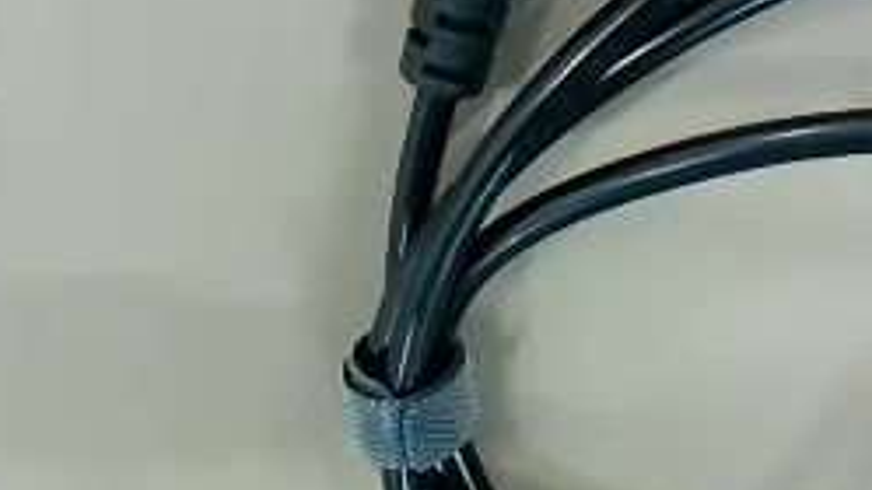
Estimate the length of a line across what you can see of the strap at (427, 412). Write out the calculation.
Real size ≈ 1.9 cm
Edge pixels: (353, 420), (479, 407)
Apparent size = √((479 − 353)² + (420 − 407)²) = 127 px
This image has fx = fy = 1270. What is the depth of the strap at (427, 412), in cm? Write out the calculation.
Distance from the camera = focal length × real size / apparent size = 1270 × 1.9 / 127 = 19.0 cm
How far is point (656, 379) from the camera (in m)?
0.201
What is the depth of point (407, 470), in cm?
18.9
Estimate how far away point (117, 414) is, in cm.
21.5
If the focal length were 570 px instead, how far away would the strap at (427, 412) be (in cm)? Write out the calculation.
Distance from the camera = focal length × real size / apparent size = 570 × 1.9 / 127 = 8.5 cm
